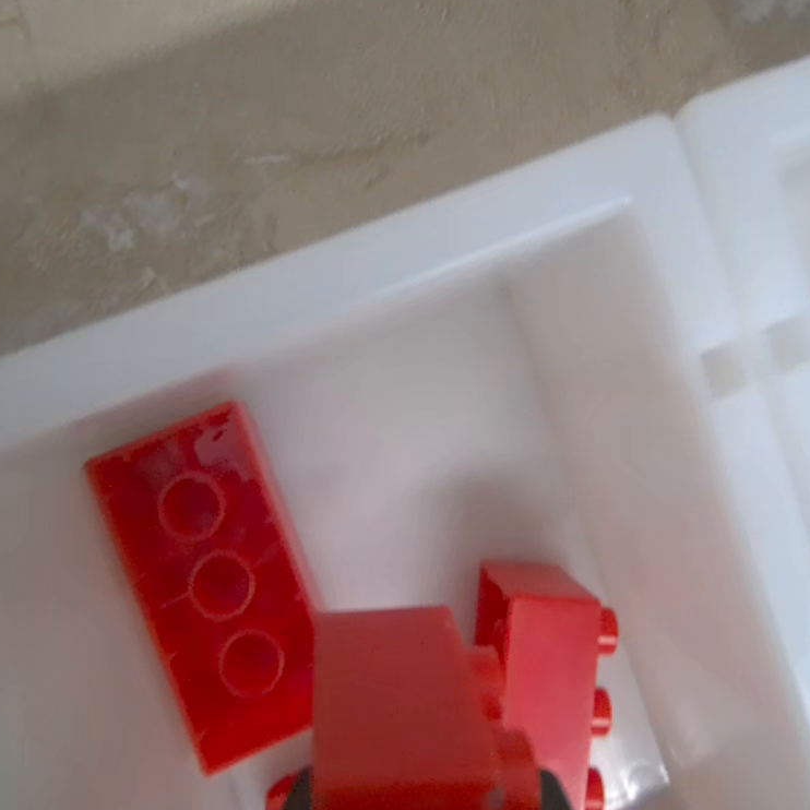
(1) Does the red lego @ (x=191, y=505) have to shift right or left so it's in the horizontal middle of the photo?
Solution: right
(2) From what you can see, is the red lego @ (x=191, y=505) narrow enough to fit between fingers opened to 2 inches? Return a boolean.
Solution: true
